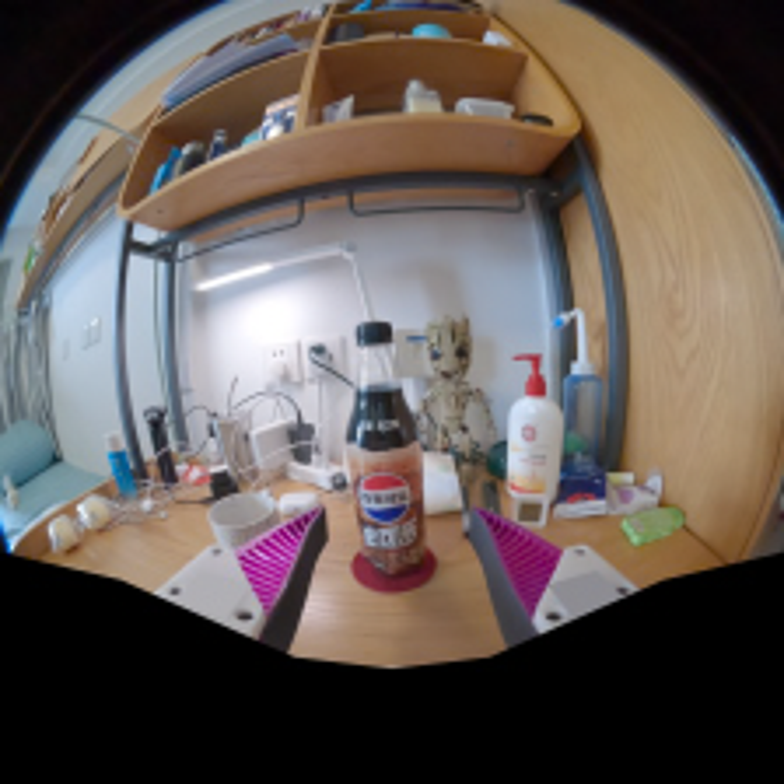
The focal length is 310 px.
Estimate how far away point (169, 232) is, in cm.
44.5
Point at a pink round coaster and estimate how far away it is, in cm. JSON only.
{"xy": [362, 568], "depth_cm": 28.2}
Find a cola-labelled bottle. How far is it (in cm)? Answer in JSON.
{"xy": [383, 446], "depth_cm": 22.8}
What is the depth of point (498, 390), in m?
0.593
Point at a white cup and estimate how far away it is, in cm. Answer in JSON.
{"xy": [253, 509], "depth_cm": 32.2}
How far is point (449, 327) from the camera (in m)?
0.423
